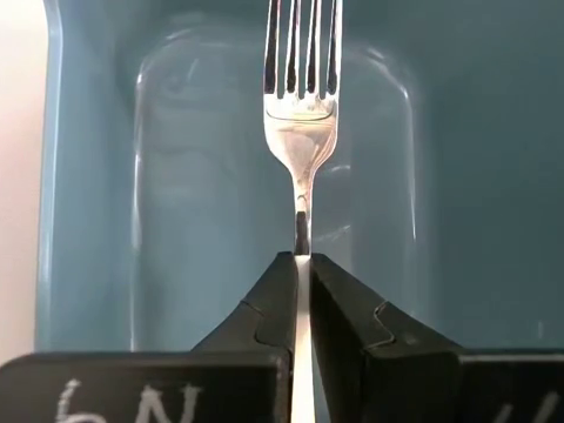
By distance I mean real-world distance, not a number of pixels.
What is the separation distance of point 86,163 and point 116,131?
3.0 cm

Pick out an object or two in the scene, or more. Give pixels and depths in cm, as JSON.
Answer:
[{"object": "silver fork", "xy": [301, 107], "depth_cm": 11.2}]

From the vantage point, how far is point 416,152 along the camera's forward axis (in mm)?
172

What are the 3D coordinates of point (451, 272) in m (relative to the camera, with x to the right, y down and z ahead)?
(0.067, 0.024, 0.153)

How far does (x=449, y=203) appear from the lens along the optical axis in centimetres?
15.5

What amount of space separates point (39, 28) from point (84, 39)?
5.8 cm

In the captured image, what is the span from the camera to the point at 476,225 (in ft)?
0.470

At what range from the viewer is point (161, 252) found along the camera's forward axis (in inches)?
5.89

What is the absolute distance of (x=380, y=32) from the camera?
0.163 m

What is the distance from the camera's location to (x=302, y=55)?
112 mm

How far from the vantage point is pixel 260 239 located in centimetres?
16.0

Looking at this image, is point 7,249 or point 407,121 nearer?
point 7,249

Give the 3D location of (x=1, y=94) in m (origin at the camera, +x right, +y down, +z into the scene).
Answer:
(-0.106, -0.044, 0.140)

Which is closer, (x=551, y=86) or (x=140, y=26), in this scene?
(x=551, y=86)

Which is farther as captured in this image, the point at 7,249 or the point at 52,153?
the point at 7,249

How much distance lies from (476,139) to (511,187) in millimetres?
23

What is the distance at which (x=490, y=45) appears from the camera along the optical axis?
0.132 metres

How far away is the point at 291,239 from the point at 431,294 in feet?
0.206
